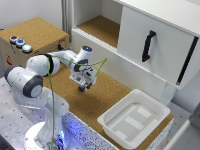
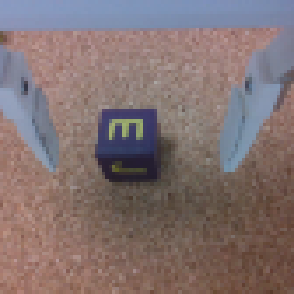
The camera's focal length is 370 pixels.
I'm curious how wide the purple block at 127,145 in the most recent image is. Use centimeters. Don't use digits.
four centimetres
